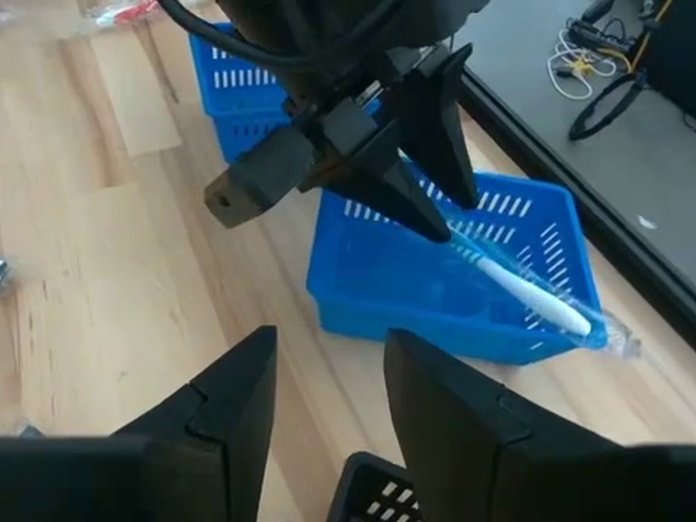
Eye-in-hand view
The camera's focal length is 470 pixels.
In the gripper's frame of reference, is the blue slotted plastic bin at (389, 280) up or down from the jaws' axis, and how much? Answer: 6.2 centimetres down.
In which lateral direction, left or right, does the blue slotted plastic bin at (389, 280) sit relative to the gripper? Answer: Right.
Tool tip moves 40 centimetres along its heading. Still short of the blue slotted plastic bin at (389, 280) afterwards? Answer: Nope.
